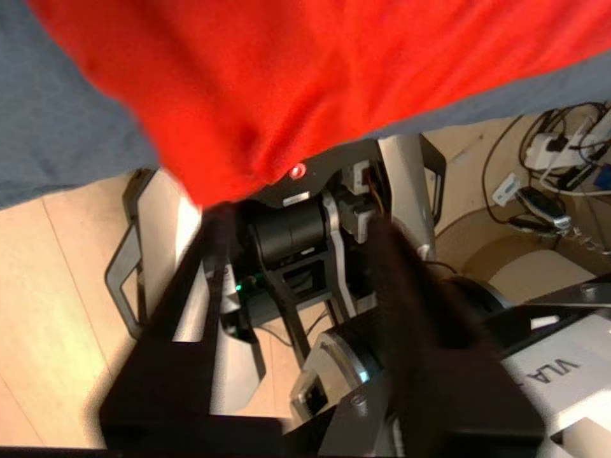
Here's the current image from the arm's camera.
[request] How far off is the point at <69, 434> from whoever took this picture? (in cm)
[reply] Estimated at 94.9 cm.
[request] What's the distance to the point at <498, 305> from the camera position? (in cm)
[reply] Close to 39.2 cm.
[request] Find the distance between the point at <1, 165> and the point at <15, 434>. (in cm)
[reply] Straight line: 104.7 cm.
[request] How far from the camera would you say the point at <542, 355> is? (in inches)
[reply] Looks like 12.0 in.
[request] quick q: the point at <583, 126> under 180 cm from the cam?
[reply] yes
